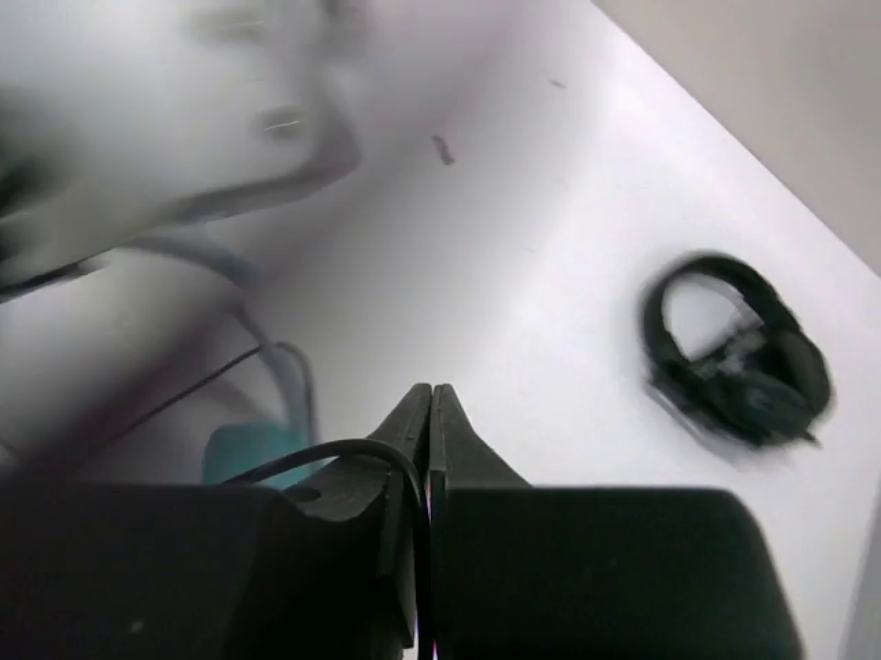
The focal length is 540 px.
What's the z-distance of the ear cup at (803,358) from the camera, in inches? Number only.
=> 18.5
